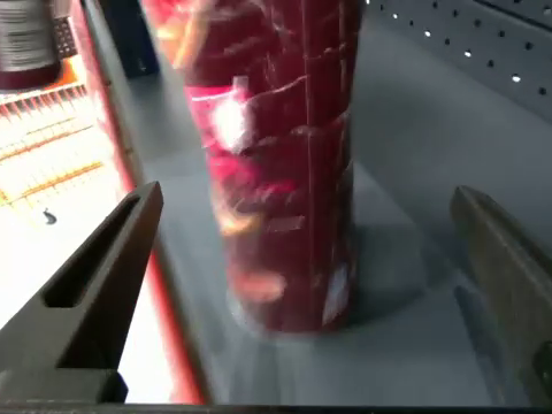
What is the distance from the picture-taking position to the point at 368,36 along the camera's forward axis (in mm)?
451

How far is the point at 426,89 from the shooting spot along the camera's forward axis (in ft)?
1.209

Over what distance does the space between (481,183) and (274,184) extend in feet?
0.678

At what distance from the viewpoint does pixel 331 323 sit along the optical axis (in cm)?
18.7

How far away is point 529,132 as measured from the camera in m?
0.295

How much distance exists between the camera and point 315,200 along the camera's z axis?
13.0 centimetres

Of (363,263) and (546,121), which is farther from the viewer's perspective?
(546,121)

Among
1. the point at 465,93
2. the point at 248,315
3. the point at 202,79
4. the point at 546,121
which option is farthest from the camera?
the point at 465,93

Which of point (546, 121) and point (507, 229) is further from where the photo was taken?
point (546, 121)

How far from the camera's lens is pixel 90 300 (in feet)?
0.255

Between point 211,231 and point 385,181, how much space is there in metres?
0.132

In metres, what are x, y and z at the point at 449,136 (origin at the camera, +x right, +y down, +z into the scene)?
(0.145, -0.059, 0.310)

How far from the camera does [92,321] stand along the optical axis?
0.254 ft

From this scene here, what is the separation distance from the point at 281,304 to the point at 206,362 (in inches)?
2.29

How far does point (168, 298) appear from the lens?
21.6cm

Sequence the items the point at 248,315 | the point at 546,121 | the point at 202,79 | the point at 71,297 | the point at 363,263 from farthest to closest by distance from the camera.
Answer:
the point at 546,121 > the point at 363,263 > the point at 248,315 > the point at 202,79 > the point at 71,297

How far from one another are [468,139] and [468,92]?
0.066 meters

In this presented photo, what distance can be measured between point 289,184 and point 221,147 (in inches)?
0.99

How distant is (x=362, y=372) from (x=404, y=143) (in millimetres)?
194

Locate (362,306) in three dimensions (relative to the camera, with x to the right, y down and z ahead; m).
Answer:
(0.048, 0.055, 0.207)

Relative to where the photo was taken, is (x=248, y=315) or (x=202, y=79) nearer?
(x=202, y=79)

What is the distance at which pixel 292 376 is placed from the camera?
18.3 centimetres

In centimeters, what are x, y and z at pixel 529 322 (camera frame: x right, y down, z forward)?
(5.7, 2.6, 8.3)
